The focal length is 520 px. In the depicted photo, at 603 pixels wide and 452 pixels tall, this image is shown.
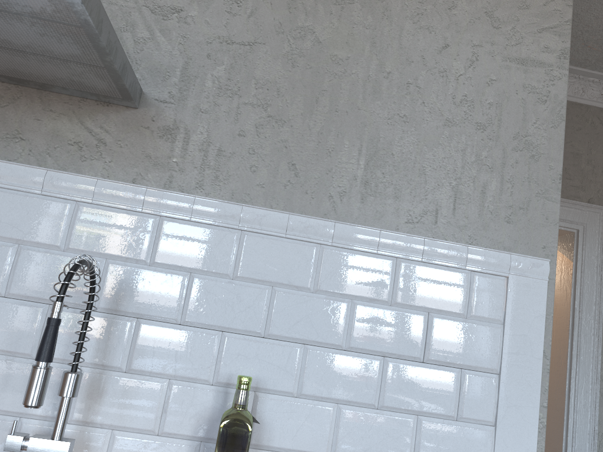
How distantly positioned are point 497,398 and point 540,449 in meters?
0.18

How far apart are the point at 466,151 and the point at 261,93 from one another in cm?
56

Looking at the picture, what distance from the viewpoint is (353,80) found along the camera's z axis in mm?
1387

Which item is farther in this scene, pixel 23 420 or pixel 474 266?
pixel 474 266

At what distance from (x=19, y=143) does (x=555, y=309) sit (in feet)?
11.2

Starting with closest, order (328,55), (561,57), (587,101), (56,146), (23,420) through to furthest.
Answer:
(23,420) → (56,146) → (328,55) → (561,57) → (587,101)

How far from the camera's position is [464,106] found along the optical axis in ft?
4.65

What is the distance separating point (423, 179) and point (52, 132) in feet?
3.04

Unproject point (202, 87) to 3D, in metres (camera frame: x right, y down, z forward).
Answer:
(-0.31, -0.35, 1.33)

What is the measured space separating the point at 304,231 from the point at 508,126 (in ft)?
2.11

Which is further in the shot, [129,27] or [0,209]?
[129,27]

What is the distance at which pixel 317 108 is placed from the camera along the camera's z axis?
4.46 feet

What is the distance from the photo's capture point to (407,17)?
144cm

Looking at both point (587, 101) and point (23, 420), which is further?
point (587, 101)

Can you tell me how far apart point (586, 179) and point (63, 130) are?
11.2ft

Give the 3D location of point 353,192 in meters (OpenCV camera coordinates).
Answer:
(0.08, -0.09, 1.33)

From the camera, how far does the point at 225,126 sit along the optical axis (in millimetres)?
1317

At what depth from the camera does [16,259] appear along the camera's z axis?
3.79 feet

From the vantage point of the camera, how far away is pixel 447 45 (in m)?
1.44

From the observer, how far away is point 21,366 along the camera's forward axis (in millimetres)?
1114

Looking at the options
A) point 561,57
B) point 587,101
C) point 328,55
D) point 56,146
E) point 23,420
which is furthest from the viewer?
point 587,101

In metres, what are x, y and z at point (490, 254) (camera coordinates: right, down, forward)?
(0.42, 0.07, 1.30)

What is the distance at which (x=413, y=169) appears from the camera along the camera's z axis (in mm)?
1364
